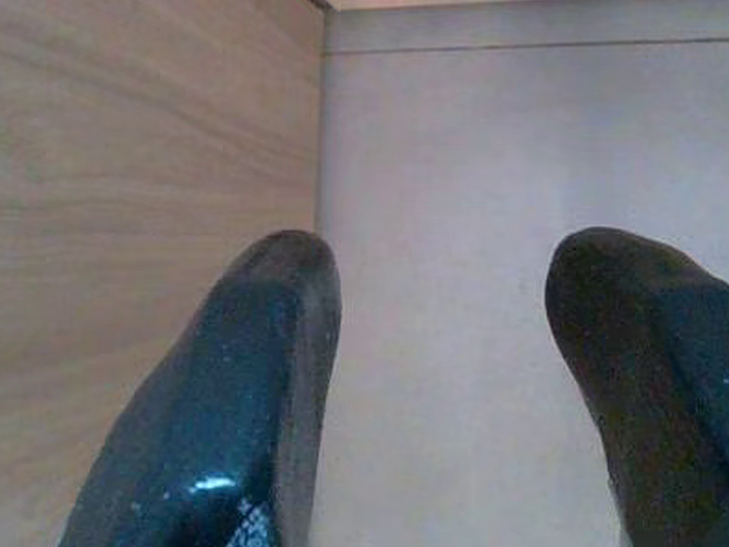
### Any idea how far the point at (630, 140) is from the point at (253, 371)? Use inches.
25.4

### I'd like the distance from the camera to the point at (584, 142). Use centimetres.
65.6

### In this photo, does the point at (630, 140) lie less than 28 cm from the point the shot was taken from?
no

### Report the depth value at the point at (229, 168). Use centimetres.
52.9

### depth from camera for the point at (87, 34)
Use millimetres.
371

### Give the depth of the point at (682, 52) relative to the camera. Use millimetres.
633

